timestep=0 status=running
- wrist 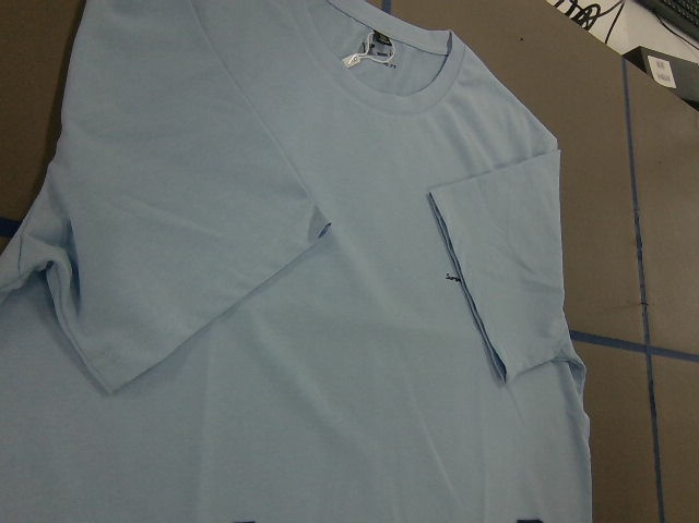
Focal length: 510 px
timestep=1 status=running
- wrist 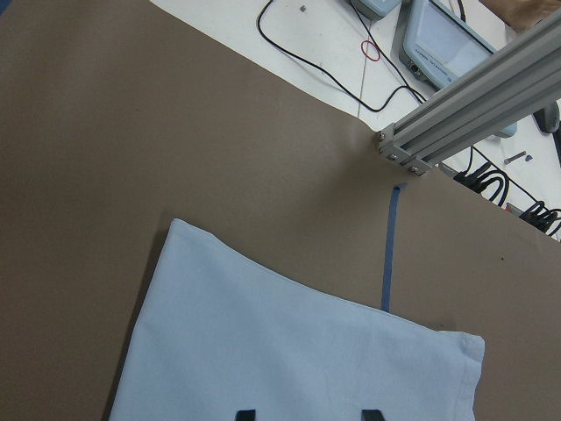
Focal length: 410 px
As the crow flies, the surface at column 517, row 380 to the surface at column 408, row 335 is 0.170 metres.
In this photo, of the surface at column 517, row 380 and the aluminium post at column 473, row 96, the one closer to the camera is the aluminium post at column 473, row 96.
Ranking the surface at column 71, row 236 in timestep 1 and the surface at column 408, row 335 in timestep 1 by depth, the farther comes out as the surface at column 408, row 335 in timestep 1.
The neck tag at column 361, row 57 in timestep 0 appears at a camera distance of 0.424 metres.
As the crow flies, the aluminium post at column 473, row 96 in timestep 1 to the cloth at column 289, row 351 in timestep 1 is 0.277 metres.
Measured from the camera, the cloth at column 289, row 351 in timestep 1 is 0.331 metres away.
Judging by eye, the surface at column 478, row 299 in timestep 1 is 0.471 metres from the camera.
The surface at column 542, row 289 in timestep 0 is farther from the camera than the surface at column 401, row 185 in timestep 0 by 0.074 metres.
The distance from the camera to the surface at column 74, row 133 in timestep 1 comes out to 0.306 metres.
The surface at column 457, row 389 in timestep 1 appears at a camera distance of 0.406 metres.
